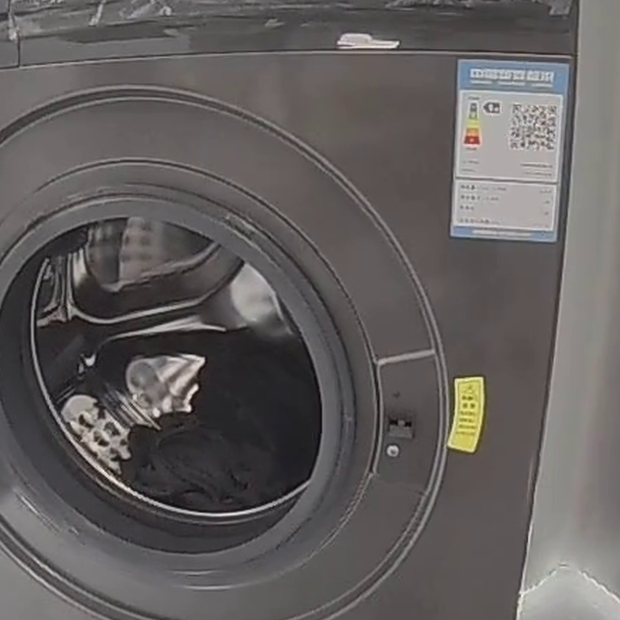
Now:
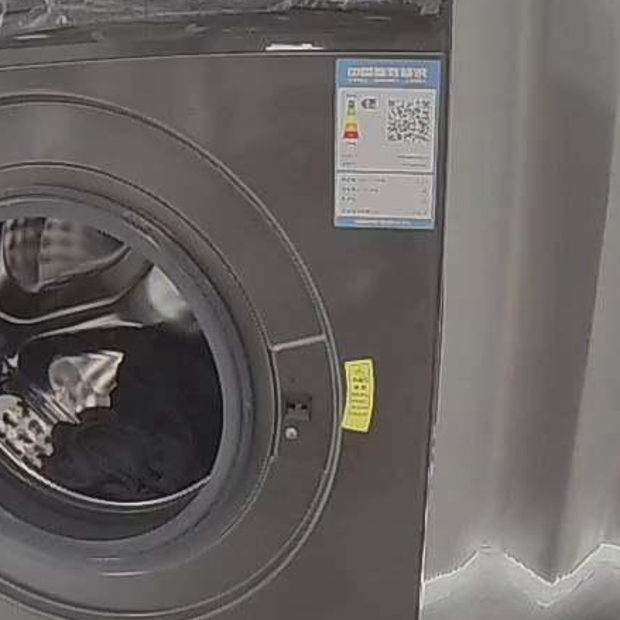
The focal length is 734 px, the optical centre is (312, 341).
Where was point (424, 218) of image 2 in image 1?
[546, 229]
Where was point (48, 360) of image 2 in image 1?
[126, 362]
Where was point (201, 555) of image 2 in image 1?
[289, 572]
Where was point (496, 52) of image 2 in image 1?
[601, 56]
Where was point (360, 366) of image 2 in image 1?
[472, 383]
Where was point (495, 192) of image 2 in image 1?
[589, 201]
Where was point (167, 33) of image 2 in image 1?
[277, 27]
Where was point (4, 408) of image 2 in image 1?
[80, 410]
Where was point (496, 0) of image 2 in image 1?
[603, 1]
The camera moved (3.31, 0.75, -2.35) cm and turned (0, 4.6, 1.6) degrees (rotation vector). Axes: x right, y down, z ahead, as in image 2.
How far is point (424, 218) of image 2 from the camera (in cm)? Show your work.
Same point in image 1: (546, 229)
Lens distortion: too large to triangulate
Depth ≈ 47.3 cm
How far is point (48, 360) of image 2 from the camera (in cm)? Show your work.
Same point in image 1: (126, 362)
Lens distortion: too large to triangulate
Depth ≈ 71.5 cm
